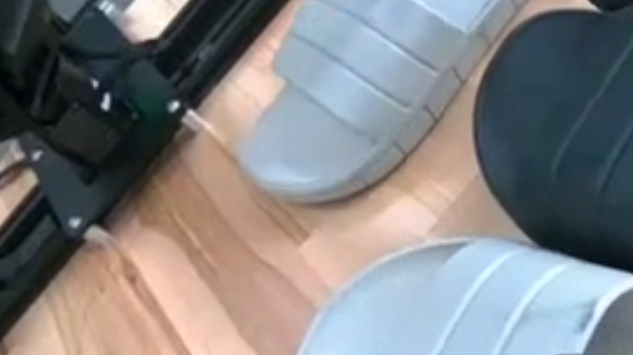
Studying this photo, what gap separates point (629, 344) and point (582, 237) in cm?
3.6

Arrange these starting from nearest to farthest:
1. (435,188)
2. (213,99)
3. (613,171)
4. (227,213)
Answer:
1. (613,171)
2. (435,188)
3. (227,213)
4. (213,99)

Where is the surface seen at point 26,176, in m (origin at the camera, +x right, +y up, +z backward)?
(-0.233, -0.001, -0.641)

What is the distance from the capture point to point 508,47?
0.313m

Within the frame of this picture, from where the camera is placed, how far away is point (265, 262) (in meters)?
0.443

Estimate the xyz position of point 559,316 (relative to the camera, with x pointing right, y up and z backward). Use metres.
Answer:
(0.068, -0.039, -0.204)

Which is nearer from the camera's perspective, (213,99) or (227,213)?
(227,213)

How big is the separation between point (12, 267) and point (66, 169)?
80 mm

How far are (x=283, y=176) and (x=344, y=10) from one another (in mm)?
96

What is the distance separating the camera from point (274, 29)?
21.89 inches

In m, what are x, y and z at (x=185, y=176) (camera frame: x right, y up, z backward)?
(-0.088, 0.000, -0.533)

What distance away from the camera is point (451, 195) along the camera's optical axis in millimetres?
385

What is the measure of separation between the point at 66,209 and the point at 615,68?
41.5 centimetres

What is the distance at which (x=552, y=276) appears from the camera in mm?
217

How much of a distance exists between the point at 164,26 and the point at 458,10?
29.8cm

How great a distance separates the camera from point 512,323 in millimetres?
213

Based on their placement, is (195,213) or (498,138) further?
(195,213)

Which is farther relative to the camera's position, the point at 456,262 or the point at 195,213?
the point at 195,213

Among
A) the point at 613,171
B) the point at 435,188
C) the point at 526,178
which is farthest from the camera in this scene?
the point at 435,188

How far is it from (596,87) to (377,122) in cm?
16.2

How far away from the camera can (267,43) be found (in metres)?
0.552

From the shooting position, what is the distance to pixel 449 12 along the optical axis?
40.1cm

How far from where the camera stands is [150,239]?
522 mm
